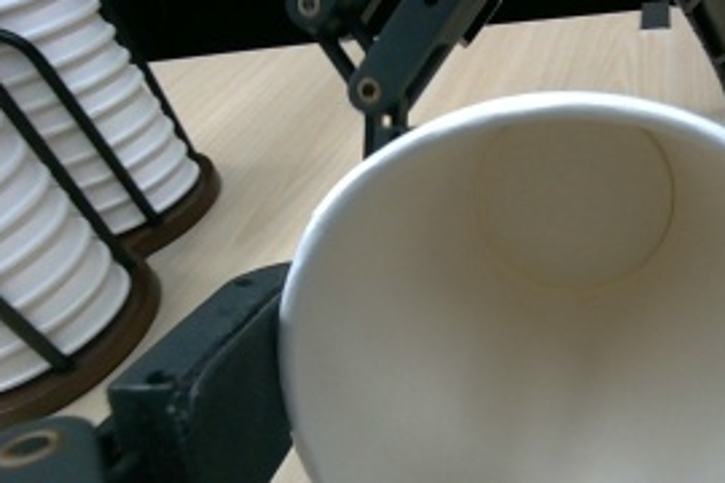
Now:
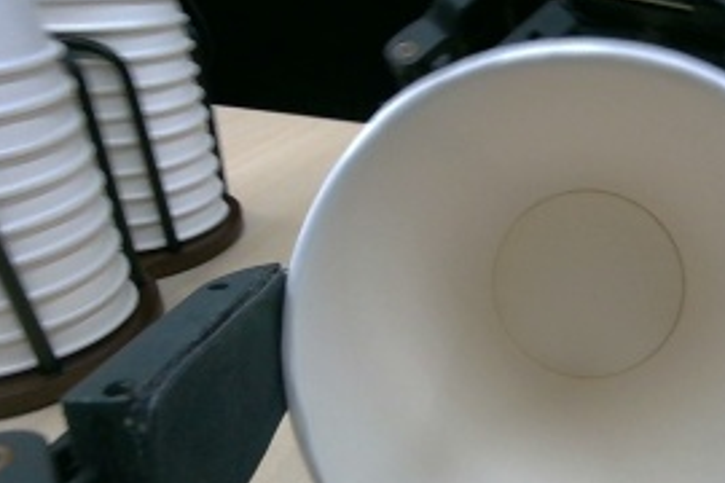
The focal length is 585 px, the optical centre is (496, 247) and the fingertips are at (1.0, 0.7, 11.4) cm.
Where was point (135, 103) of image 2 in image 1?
[58, 84]
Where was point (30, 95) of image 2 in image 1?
out of view
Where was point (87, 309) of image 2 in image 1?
[80, 303]
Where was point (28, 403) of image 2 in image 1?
[51, 405]
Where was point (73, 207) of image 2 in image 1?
[27, 208]
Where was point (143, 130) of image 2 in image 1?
[78, 110]
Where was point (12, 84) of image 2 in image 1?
out of view
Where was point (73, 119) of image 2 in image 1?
out of view
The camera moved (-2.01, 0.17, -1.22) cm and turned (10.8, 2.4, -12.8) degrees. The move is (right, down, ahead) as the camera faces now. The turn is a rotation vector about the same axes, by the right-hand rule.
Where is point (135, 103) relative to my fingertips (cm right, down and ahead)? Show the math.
In image 1: (58, 84)
Lens distortion: small
With the camera's turn undone = (58, 84) rotated by (-10.8, -2.4, 12.8) degrees = (76, 102)
Shift in x = 76 - 135 = -59 px
Pixels from centre = 76 - 496 = -420 px
Depth = (focal length × move right - pixels from centre × move ahead) / shift = (585 × (-2.01) - (-420) × (-1.22)) / (-59) = (-1175.85 - 512.4) / (-59) = -1688.25 / (-59) = 28.6 cm
Right of the camera ≈ -17.8 cm
Down from the camera ≈ -7.1 cm
Offset = (right, down, depth) - fingertips = (-17.8, -7.1, 28.6) - (1.0, 0.7, 11.4) = (-18.8, -7.8, 17.2) cm
If I closed now, would that point be between the fingertips? no
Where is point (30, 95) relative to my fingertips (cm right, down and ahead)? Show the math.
In image 1: out of view, so can't triangulate
Estimated depth ≈ 21.5 cm
Right of the camera ≈ -17.3 cm
Down from the camera ≈ -5.7 cm
Offset = (right, down, depth) - fingertips = (-17.3, -5.7, 21.5) - (1.0, 0.7, 11.4) = (-18.3, -6.4, 10.1) cm
If I closed now, would that point be between the fingertips? no
